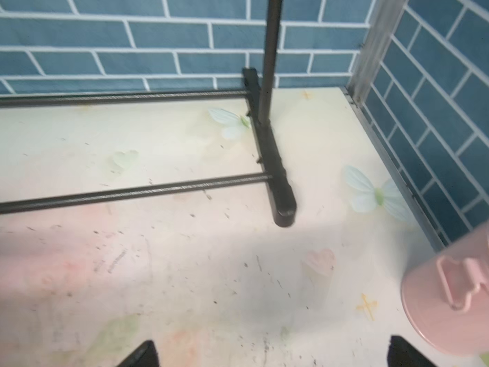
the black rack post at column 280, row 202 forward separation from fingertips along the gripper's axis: 20.5 centimetres
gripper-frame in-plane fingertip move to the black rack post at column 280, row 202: right: 1.5 centimetres, down: 3.0 centimetres
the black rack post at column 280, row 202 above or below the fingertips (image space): above
